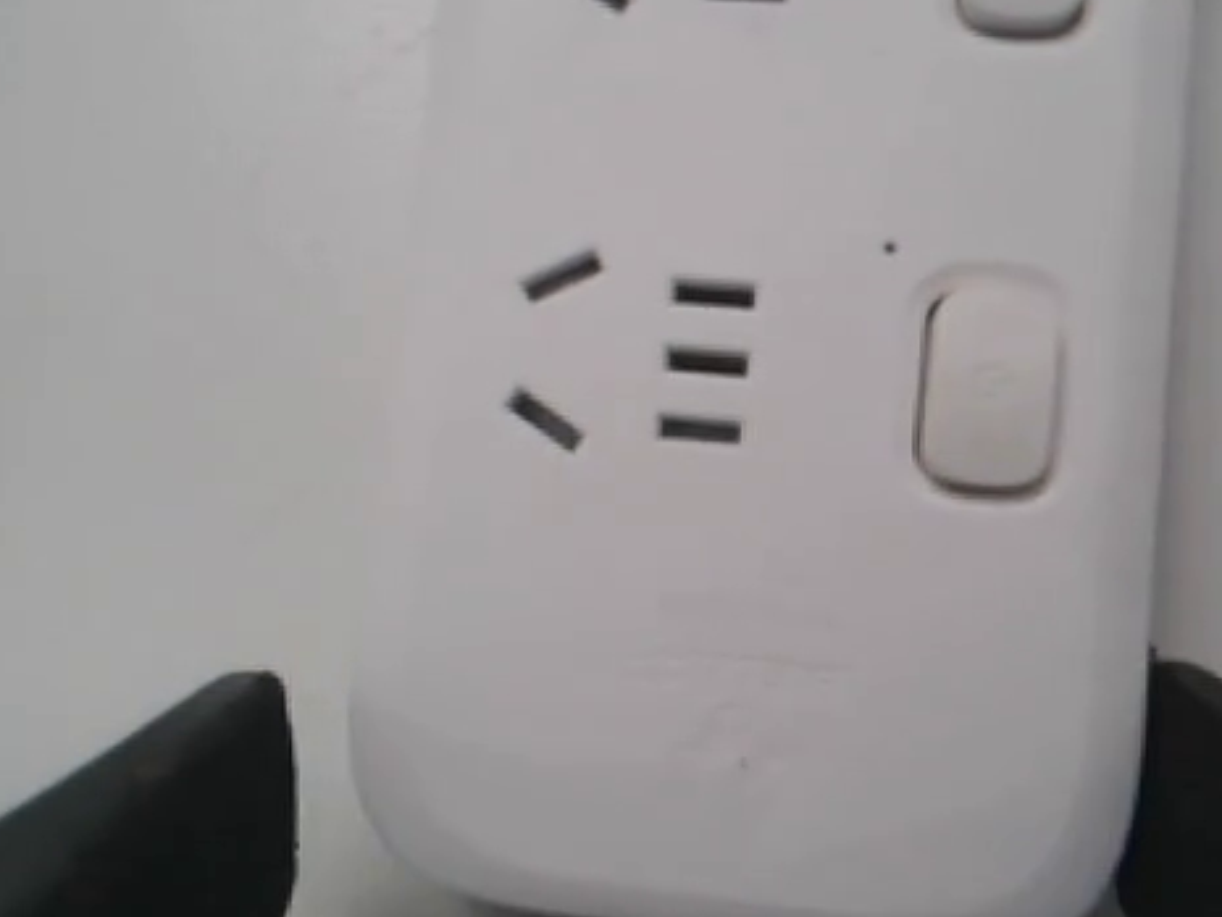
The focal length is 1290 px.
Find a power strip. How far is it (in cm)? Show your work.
Location: (760, 624)
Opposite edges: (404, 379), (1159, 435)
Apparent span = sqrt((1159 - 404)**2 + (435 - 379)**2) = 757 px
Real span ~ 6.7 cm
Distance from the camera = focal length * real span / apparent span = 1290 * 6.7 / 757 = 11.4 cm
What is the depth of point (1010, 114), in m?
0.117
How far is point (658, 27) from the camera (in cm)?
11.8
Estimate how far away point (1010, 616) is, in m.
0.111
